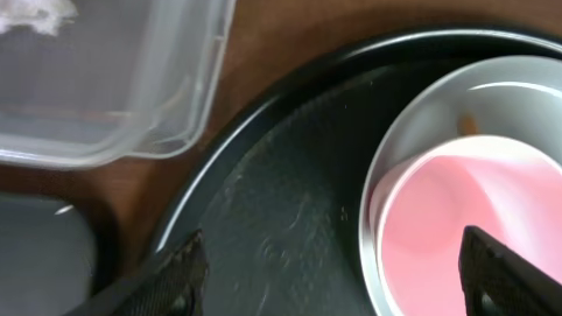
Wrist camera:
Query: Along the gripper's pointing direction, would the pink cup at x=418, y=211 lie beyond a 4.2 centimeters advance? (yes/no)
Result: yes
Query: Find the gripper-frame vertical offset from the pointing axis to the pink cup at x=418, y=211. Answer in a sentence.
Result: The TCP, moving up or down in the end effector's frame to center on the pink cup at x=418, y=211, needs to go 6.7 centimeters down.
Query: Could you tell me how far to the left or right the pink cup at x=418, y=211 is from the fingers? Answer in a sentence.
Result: I need to move sideways to line up with the pink cup at x=418, y=211, and the move is 4.5 centimeters to the right.
